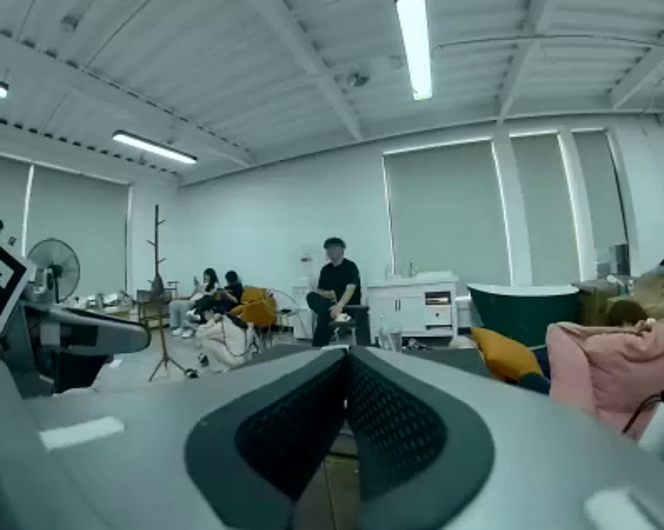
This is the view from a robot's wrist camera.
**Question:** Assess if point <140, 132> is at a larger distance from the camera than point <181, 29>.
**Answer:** yes

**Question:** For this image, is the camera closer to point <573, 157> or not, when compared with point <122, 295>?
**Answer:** yes

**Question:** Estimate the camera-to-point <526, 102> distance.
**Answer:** It's 218 cm away.

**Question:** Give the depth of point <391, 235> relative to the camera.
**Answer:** Maybe 321 cm.

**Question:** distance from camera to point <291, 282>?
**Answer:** Close to 374 cm.

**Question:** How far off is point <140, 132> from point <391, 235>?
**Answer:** About 357 cm apart.

